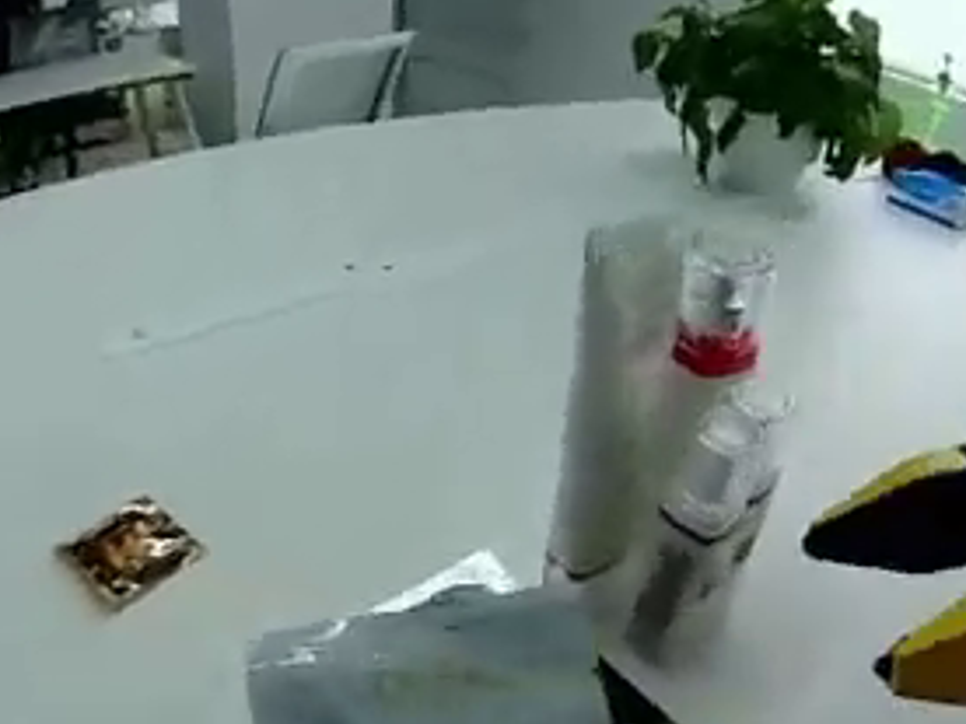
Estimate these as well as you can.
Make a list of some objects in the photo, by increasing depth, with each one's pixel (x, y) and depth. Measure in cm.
1. small brown packet: [138, 547], 37.4 cm
2. gray mesh chair: [358, 78], 134.9 cm

